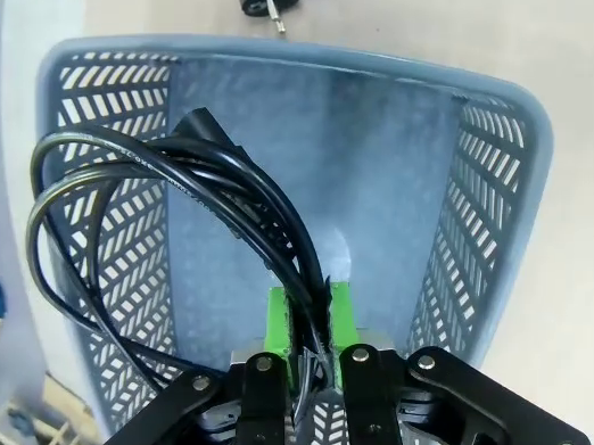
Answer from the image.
- For this image, determine the depth of the surface at [503, 158]. (in millimeters) A rough figure will do.
- Relative to the camera, the surface at [503, 158] sits at a depth of 166 millimeters.
- I'd like to know the distance between the surface at [465, 147] and the surface at [446, 254]. (in millimeters) A rough figure will do.
- distance from the surface at [465, 147] to the surface at [446, 254] is roughly 68 millimeters
- In three-dimensional space, how far apart are the surface at [209, 273] and the surface at [66, 14]? (in millimeters) A rough figure will do.
- The actual distance between the surface at [209, 273] and the surface at [66, 14] is close to 1353 millimeters.
- Please verify whether the lens is less than 600 millimeters from the surface at [66, 14].
- no
- Do you think the surface at [345, 72] or the surface at [30, 354] is closer to the camera?
- In the depth comparison of the surface at [345, 72] and the surface at [30, 354], the closer one is the surface at [345, 72].
- In terms of depth, which comes first from the camera: the surface at [465, 147] or the surface at [209, 273]?
- In the depth comparison of the surface at [465, 147] and the surface at [209, 273], the closer one is the surface at [465, 147].
- From the camera's point of view, is the surface at [446, 254] more than 200 millimeters away?
- yes
